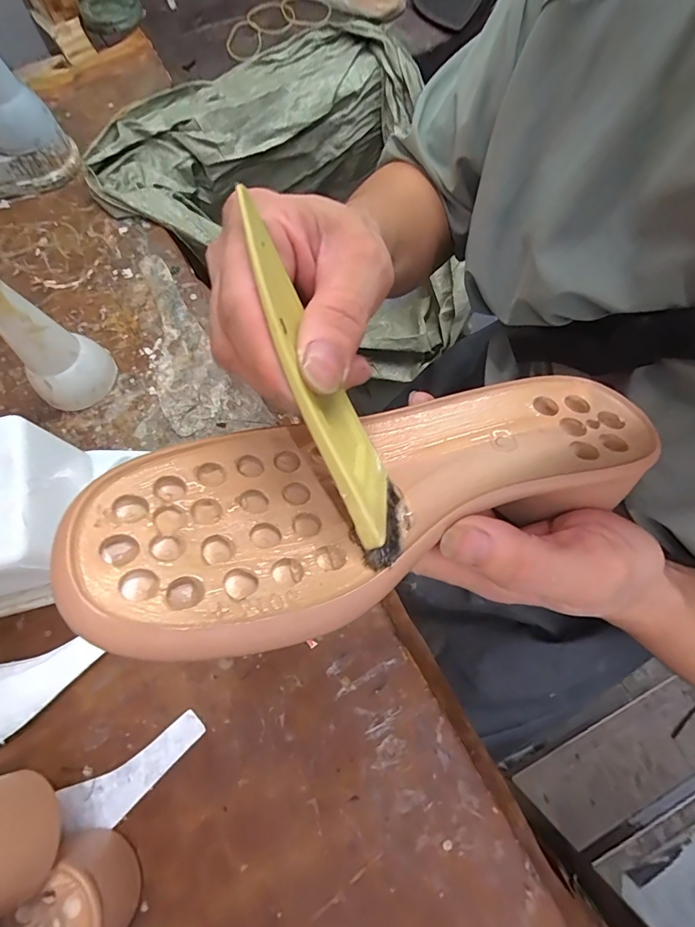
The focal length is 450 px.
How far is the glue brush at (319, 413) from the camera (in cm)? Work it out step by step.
Edges: (237, 188), (399, 556)
Physical size across the line of sight ≈ 14.7 cm
Size in the image = sqrt((399 - 237)^2 + (556 - 188)^2) = 402 px
Distance = focal length * physical size / size in the image = 450 * 14.7 / 402 = 16.5 cm
